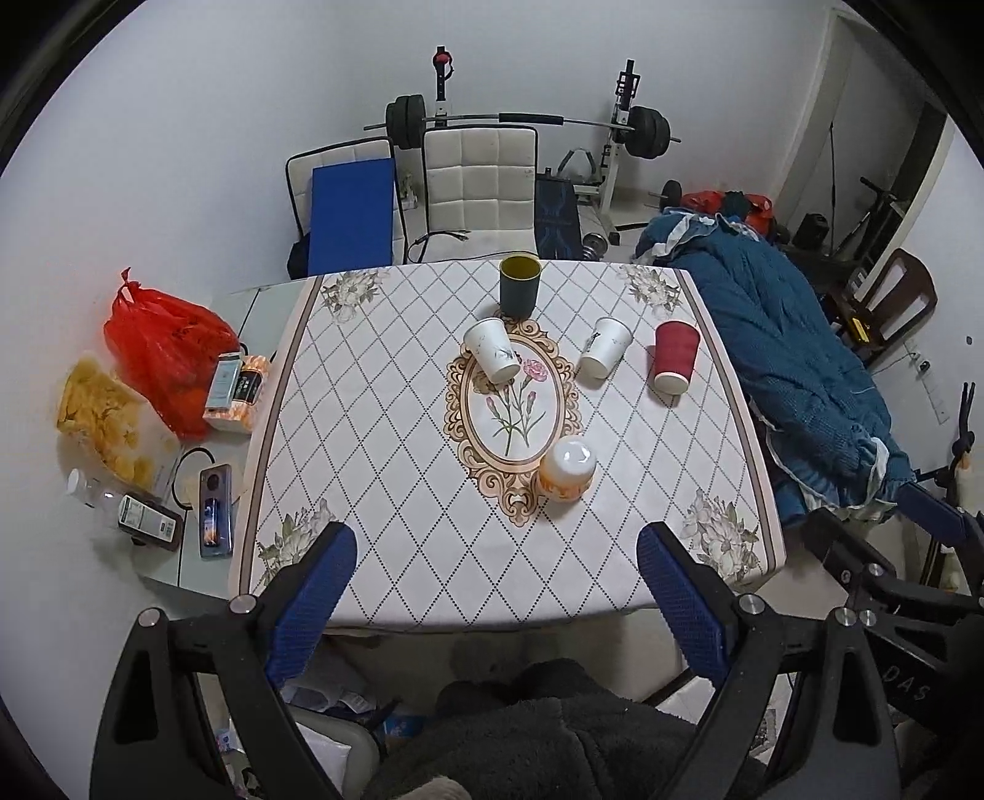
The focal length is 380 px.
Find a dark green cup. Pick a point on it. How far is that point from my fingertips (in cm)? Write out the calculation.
Where the fingertips would meet: pixel (494, 514), depth ≈ 13.1 cm
Dark green cup: pixel (520, 285), depth ≈ 61.1 cm
Ahead = object depth − fingertip depth = 61.1 − 13.1 = 48.0 cm
Right of the fingertips ≈ 4.3 cm
Down from the fingertips ≈ -25.7 cm
Distance = √(ahead² + right² + down²) = √(48.0² + 4.3² + (-25.7)²) = 54.6 cm
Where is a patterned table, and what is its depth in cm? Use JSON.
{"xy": [382, 468], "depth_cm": 54.6}
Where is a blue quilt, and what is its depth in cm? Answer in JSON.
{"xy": [794, 357], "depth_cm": 108.0}
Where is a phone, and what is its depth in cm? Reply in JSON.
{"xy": [216, 511], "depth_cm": 47.9}
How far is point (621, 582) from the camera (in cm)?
46.6
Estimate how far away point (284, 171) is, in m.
0.99
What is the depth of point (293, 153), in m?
1.01
